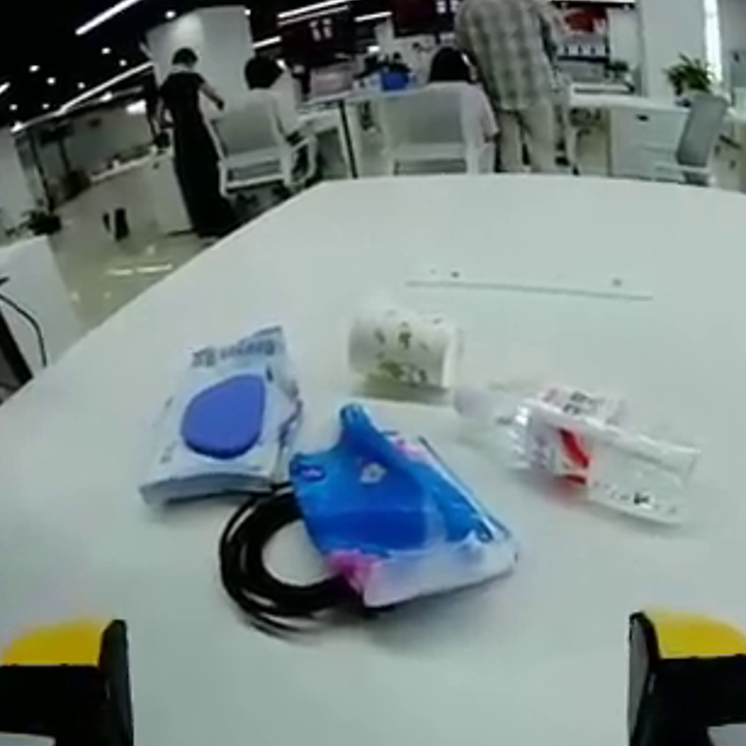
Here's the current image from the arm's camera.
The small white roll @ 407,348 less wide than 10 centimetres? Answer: yes
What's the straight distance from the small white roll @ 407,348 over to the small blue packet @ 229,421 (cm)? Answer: around 15.6 centimetres
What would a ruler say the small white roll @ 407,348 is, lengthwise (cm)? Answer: around 8.7 centimetres
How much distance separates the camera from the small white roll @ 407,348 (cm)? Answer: around 40.0 centimetres
